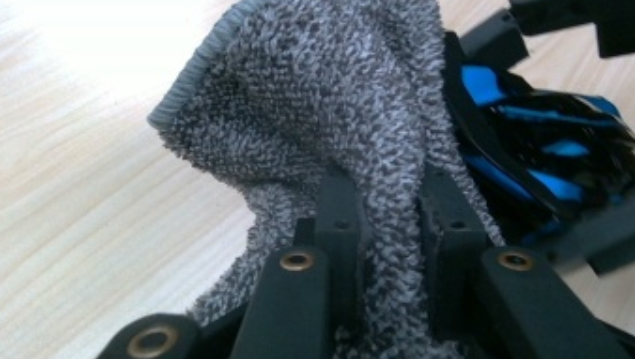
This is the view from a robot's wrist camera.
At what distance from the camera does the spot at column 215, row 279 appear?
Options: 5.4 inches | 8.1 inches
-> 8.1 inches
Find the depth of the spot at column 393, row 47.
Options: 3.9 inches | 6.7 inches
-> 3.9 inches
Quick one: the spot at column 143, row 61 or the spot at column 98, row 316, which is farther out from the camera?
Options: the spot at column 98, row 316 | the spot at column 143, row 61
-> the spot at column 143, row 61
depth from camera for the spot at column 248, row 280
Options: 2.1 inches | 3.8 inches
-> 3.8 inches
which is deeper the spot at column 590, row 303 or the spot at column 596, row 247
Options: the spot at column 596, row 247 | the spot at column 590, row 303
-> the spot at column 590, row 303
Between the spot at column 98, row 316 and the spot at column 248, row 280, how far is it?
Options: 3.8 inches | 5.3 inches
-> 5.3 inches
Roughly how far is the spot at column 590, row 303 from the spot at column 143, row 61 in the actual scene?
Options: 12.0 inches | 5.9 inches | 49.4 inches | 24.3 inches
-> 12.0 inches
